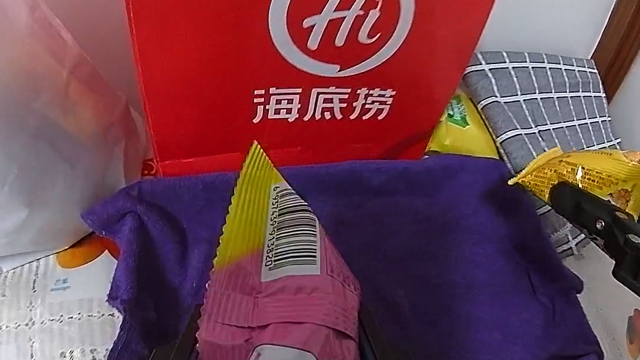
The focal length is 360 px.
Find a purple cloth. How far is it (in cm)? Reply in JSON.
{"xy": [455, 263], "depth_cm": 26.4}
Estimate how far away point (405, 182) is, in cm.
28.4
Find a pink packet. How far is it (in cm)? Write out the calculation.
Position in the image: (279, 318)
Edges: (202, 310), (357, 329)
Size in the image = sqrt((357 - 202)**2 + (329 - 310)**2) = 156 px
True size ~ 4.2 cm
Distance from the camera = focal length * true size / size in the image = 360 * 4.2 / 156 = 9.7 cm
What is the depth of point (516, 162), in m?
0.284
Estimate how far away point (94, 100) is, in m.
0.198
